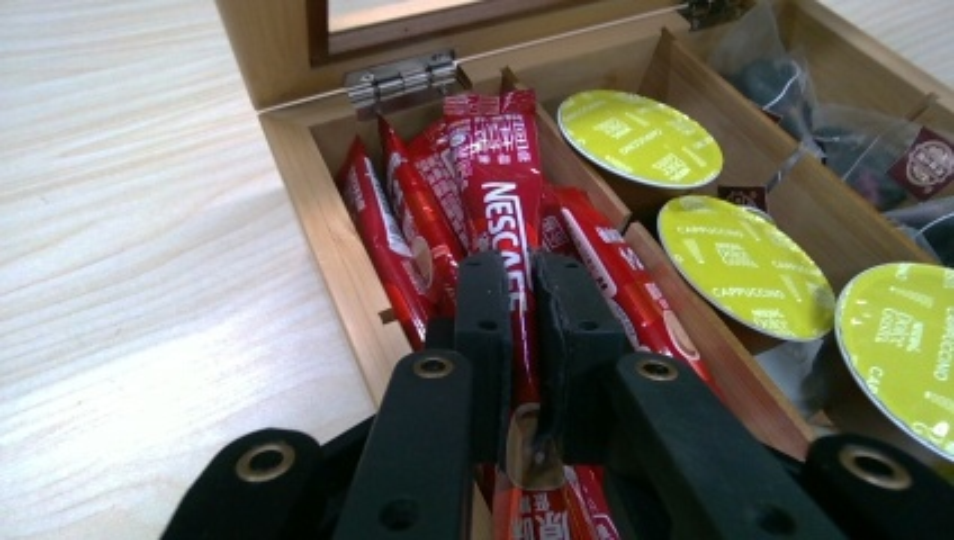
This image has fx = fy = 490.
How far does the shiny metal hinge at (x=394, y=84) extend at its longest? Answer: 36 mm.
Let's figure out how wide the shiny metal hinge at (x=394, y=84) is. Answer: 13 mm.
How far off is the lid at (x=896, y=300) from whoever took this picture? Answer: 119 mm.
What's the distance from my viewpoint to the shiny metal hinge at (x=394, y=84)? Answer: 153 mm.
